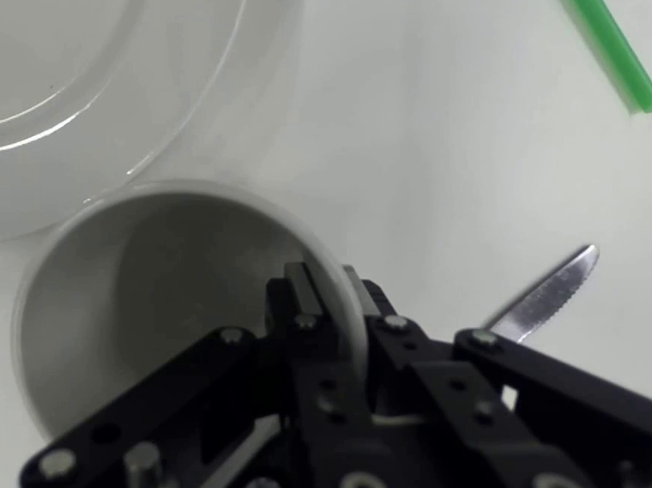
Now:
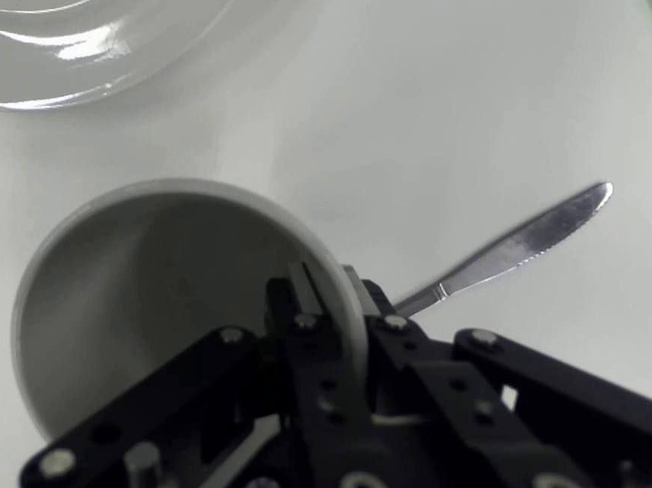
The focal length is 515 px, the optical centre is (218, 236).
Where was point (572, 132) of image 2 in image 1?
[554, 198]
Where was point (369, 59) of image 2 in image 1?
[349, 144]
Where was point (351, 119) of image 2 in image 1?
[339, 206]
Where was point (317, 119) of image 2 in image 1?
[303, 209]
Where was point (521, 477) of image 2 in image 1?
on the gripper
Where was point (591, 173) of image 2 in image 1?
[577, 235]
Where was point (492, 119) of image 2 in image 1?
[478, 192]
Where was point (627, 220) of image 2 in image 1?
[616, 277]
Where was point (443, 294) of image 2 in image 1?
hidden
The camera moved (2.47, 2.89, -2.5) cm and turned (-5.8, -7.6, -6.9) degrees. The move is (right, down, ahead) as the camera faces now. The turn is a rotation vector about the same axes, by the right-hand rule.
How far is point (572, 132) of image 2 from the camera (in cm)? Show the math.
Match in image 1: (554, 198)
Lens distortion: small
With the camera's turn undone = (554, 198) rotated by (5.8, 7.6, 6.9) degrees = (671, 188)
Disparity in x = 671 − 572 = 99 px
Pixels from centre = 671 − 218 = 453 px
Depth = (focal length × move right − pixels from centre × move ahead) / disparity = (515 × 2.47 − 453 × (-2.5)) / 99 = (1272.05 − (-1132.5)) / 99 = 2404.55 / 99 = 24.3 cm
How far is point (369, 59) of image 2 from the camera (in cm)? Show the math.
Match in image 1: (349, 144)
Lens distortion: small
With the camera's turn undone = (349, 144) rotated by (5.8, 7.6, 6.9) degrees = (443, 105)
Disparity in x = 443 − 369 = 74 px
Pixels from centre = 443 − 218 = 225 px
Depth = (focal length × move right − pixels from centre × move ahead) / disparity = (515 × 2.47 − 225 × (-2.5)) / 74 = (1272.05 − (-562.5)) / 74 = 1834.55 / 74 = 24.8 cm
